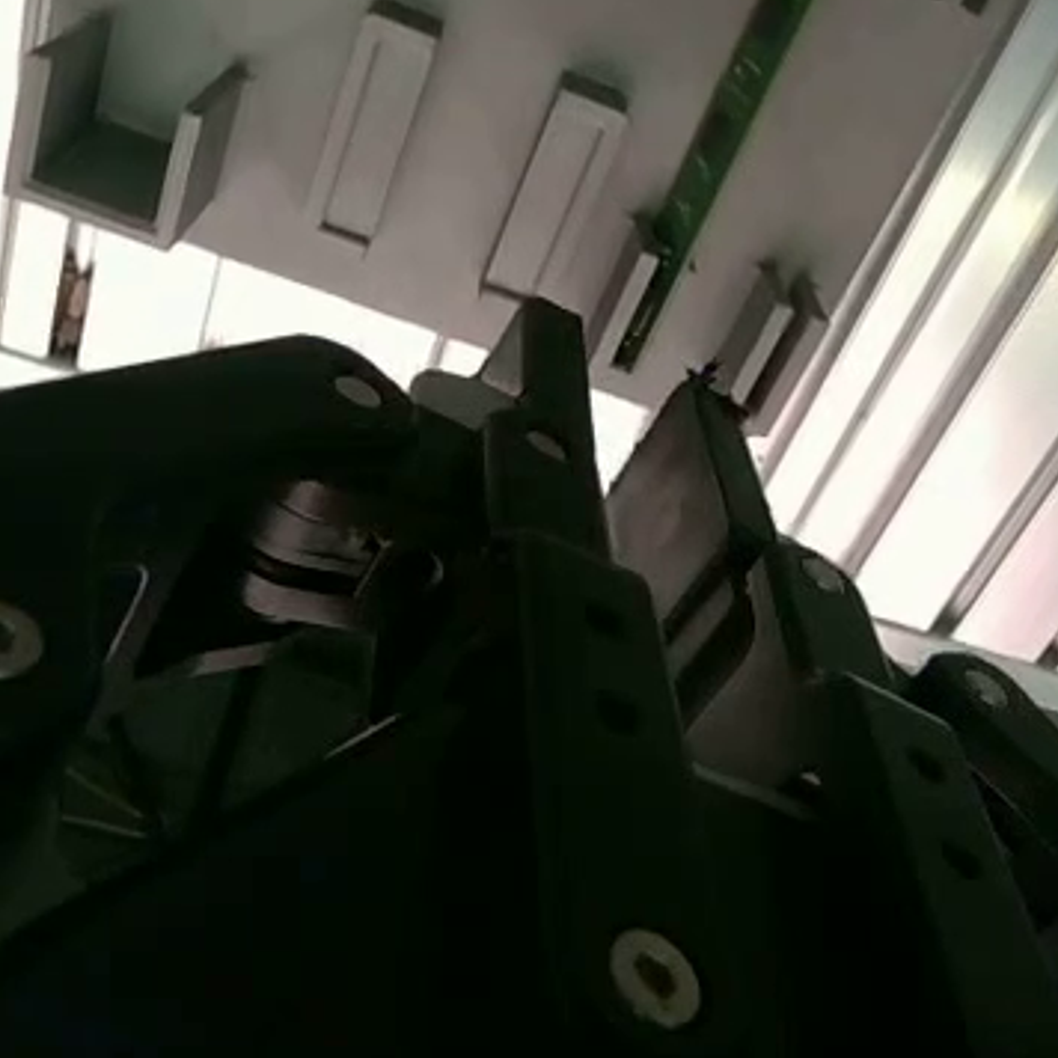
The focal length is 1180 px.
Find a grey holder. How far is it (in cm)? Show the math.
Pixel: (126, 179)
Opposite edges: (22, 91), (220, 163)
Size in pixels = sqrt((220 - 22)^2 + (163 - 91)^2) = 211 px
Physical size: about 4.5 cm
Distance = focal length * physical size / size in pixels = 1180 * 4.5 / 211 = 25.2 cm
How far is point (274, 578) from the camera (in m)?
0.107
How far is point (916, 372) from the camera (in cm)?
33.1
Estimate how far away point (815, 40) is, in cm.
27.6
